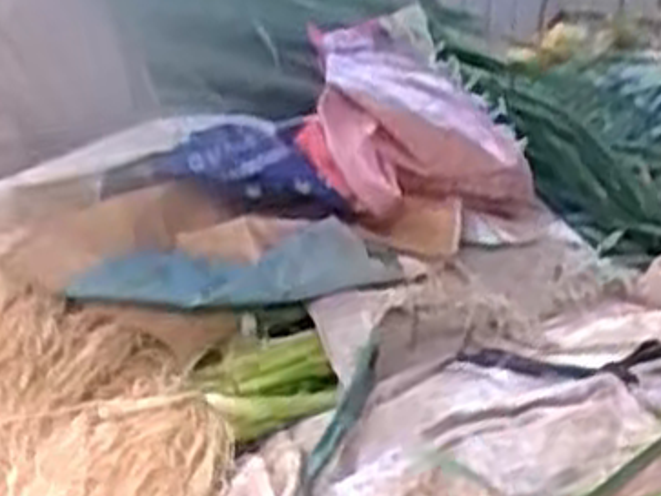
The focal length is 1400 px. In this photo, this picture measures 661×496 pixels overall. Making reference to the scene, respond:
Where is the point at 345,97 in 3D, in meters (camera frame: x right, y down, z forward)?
(0.010, -0.094, 0.891)

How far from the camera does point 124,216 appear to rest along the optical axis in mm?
870

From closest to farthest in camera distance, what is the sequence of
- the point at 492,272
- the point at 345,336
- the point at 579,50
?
1. the point at 345,336
2. the point at 492,272
3. the point at 579,50

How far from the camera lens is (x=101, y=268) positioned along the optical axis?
2.604 ft

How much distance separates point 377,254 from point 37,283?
21.8cm

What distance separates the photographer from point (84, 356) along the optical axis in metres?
0.795

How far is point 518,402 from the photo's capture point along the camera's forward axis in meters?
0.764

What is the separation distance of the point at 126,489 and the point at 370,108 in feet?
1.005

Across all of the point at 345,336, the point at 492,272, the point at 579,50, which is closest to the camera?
the point at 345,336

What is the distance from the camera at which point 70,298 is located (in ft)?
2.609

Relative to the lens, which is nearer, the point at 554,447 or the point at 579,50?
the point at 554,447

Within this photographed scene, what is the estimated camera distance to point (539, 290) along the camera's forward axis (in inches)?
36.75

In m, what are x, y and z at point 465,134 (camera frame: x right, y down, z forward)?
(0.095, -0.080, 0.984)

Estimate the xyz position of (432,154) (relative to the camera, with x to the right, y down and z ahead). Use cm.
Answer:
(6.9, -6.3, 95.2)

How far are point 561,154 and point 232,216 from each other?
0.369 meters

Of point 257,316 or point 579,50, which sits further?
point 579,50

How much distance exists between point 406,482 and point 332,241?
260 millimetres

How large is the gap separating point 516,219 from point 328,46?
0.189m

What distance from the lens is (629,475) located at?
58.0cm

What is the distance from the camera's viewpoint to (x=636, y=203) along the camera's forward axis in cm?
120.3

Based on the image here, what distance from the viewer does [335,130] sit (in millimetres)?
891

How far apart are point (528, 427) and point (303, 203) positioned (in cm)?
24.2
